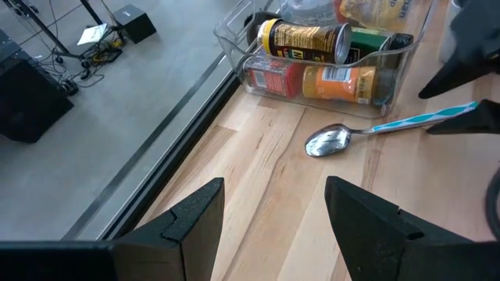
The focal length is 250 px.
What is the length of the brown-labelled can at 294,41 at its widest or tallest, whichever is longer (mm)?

125

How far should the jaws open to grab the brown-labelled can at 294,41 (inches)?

1.6

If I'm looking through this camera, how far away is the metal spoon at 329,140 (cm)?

31.4

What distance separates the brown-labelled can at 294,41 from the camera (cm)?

32.4

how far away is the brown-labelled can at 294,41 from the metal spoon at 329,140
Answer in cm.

13.5

